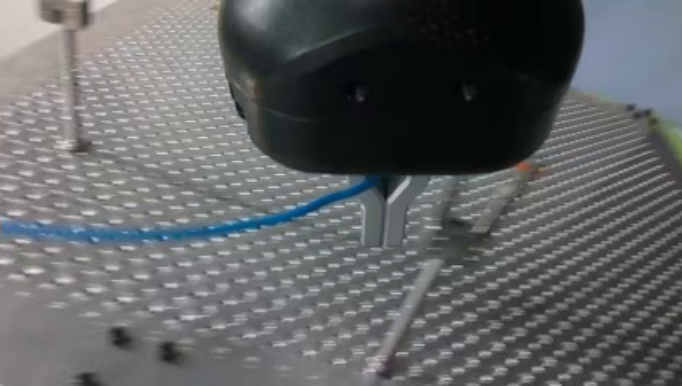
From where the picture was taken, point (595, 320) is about 403 millimetres away.
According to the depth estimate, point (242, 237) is 373 millimetres from the camera.
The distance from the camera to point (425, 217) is 451 millimetres.
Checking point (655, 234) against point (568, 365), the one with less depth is point (568, 365).
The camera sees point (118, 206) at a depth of 365 millimetres.
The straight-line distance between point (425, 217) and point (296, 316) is 174 millimetres.
